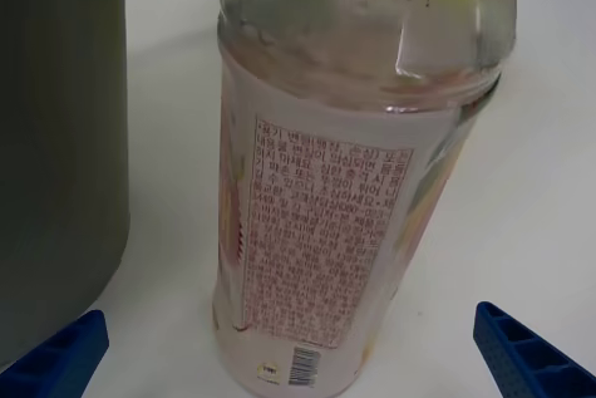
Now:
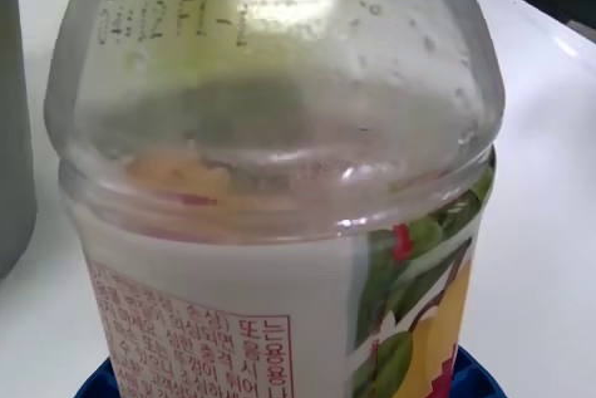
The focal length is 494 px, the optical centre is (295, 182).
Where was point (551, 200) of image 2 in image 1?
out of view
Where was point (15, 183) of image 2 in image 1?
[93, 161]
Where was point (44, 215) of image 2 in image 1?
[135, 236]
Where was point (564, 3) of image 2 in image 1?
out of view
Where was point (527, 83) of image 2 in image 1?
out of view
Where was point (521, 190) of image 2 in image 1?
out of view
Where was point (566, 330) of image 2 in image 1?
out of view
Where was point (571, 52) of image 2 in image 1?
out of view
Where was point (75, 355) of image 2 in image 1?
out of view
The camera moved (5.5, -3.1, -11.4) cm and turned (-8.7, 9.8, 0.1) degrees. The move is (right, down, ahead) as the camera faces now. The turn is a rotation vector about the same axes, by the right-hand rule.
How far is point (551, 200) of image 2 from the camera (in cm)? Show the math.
Same point in image 1: out of view, so can't triangulate
Depth by eye ~ 46.6 cm
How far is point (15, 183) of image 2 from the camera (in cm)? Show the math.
Same point in image 1: (93, 161)
Lens distortion: small
Without the rotation = (93, 161) rotated by (8.7, -9.8, -0.1) degrees = (-20, 79)
Parallax in y = 79 - 183 = -104 px
Pixels from centre = 79 - 182 = -103 px
Depth = (focal length * move down - pixels from centre * move ahead) / parallax = (494 * (-3.1) - (-103) * (-11.4)) / (-104) = (-1531.4 - 1174.2) / (-104) = -2705.6 / (-104) = 26.0 cm
